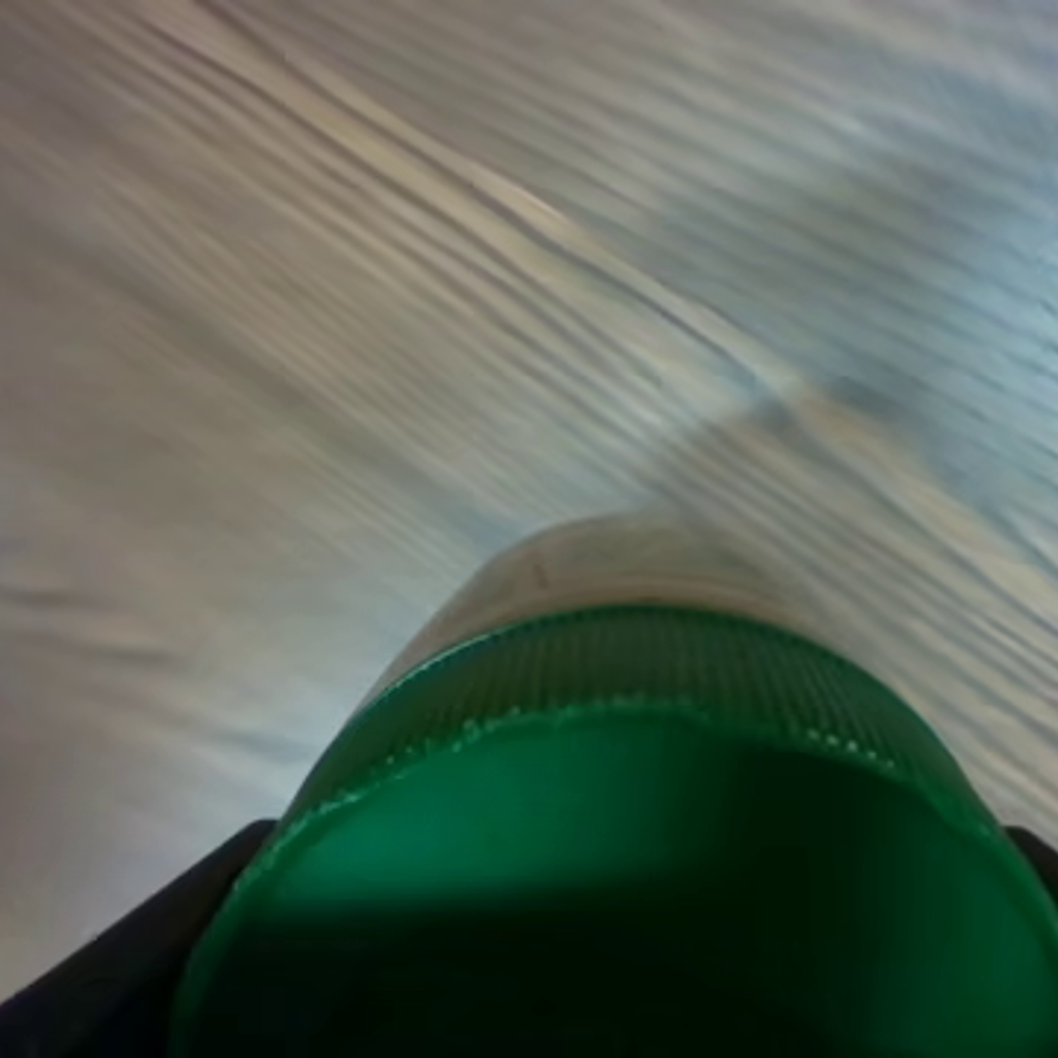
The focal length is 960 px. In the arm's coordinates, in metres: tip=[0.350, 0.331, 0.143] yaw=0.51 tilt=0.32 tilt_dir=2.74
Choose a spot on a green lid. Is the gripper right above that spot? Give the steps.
Green lid: pixel (639, 847)
Going straight down, the gripper lands at: (775, 566)
Error right in the image ≈ 0.004 m
Error up in the image ≈ 0.017 m (measured parallel to the ground, though from here the point appears below the landing spot)
Image right, in the arm's axes = (cos(yaw), sin(yaw)) = (cos(0.51), sin(0.51)) = (0.873, 0.488)
Image up, in the arm's axes = (-sin(yaw), cos(yaw)) = (-0.488, 0.873)
Move = error right × image right + error up × image up = 0.004 × (0.873, 0.488) + 0.017 × (-0.488, 0.873) = (-0.005, 0.017) m
New position = tip + move = (0.350, 0.331) + (-0.005, 0.017) = (0.345, 0.348) m
Distance to move = √((-0.005)² + 0.017²) = 0.018 m
Lined up (within 0.02 m)? 0.018 < 0.02, so yes
